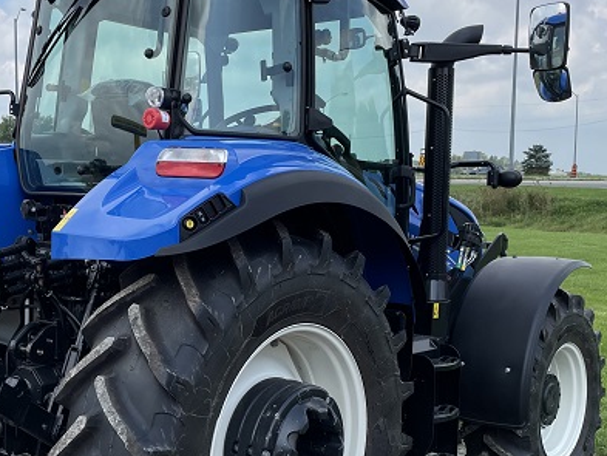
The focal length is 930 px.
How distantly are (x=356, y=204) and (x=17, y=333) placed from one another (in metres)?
1.37

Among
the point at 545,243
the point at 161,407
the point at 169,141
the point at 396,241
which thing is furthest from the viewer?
the point at 545,243

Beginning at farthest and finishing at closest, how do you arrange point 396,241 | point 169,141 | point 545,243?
point 545,243, point 396,241, point 169,141

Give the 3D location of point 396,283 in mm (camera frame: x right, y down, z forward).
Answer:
(386, 233, 3900)

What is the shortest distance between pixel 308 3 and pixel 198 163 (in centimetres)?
104

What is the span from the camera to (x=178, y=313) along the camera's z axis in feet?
8.90

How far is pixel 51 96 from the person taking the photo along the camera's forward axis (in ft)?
12.5

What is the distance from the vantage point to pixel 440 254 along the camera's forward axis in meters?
4.24

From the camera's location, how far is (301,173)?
300 cm

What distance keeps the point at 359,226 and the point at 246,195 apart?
2.88 feet

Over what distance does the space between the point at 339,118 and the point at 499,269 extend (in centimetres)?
134

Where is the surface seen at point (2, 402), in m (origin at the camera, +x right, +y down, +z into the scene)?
(-0.96, 0.56, 2.90)

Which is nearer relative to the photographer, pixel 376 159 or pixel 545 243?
pixel 376 159

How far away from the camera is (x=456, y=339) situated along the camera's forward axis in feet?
14.6

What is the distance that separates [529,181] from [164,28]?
33.6m

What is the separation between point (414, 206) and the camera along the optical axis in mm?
4368

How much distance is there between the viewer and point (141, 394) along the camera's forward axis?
2607mm

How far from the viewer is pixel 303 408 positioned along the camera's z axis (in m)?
2.98

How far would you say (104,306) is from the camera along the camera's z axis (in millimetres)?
2751

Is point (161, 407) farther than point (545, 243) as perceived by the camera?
No

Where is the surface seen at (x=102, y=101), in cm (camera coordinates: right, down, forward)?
(-79, -49, 361)

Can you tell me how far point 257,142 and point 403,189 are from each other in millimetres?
1141

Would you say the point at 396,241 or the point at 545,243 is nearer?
the point at 396,241
